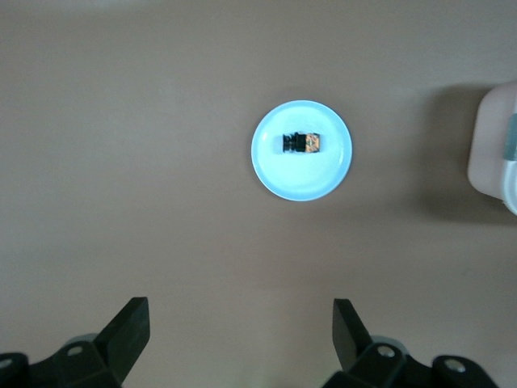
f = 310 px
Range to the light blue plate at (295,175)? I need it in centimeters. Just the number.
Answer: 60.5
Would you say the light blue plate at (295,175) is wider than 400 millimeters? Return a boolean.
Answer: false
